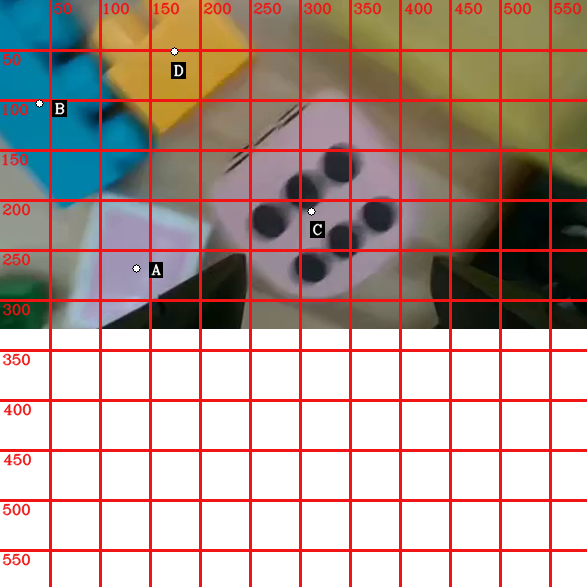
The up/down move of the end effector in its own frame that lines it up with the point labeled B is 4.0 cm up.
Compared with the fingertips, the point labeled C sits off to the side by 0.8 cm to the left.
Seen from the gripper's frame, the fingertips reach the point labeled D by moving 7.4 cm to the left, 6.3 cm up and 9.8 cm forward.
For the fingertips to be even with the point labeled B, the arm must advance 8.8 cm.
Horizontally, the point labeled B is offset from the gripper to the left.
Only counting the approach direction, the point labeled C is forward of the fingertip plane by 5.3 cm.
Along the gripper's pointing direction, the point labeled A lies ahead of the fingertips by 9.9 cm.
